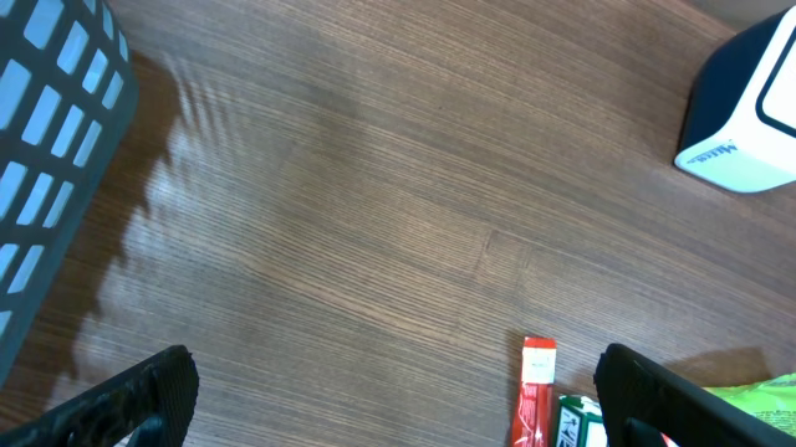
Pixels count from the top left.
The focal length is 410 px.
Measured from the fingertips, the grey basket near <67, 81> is 210 millimetres away.
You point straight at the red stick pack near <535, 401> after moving 102 millimetres to the right and 178 millimetres down.
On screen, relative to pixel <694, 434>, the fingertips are higher.
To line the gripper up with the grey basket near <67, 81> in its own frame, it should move 157 millimetres to the left and 50 millimetres up.
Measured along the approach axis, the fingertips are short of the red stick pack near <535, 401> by 140 millimetres.
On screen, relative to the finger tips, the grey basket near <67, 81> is higher.
